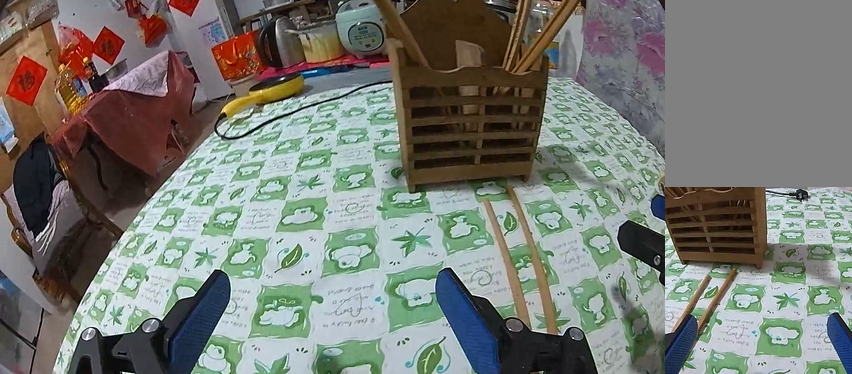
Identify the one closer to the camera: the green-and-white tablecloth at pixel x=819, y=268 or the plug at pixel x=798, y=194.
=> the green-and-white tablecloth
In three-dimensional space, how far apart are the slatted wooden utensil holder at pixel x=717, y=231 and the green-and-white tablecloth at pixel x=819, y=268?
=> 14.9 centimetres
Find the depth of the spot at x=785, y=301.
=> 20.0 centimetres
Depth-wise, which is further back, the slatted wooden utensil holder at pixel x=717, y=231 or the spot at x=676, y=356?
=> the slatted wooden utensil holder at pixel x=717, y=231
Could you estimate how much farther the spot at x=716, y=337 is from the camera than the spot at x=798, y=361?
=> 2.9 centimetres
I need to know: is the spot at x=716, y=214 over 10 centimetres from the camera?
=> yes
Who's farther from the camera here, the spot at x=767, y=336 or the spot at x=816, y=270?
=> the spot at x=816, y=270
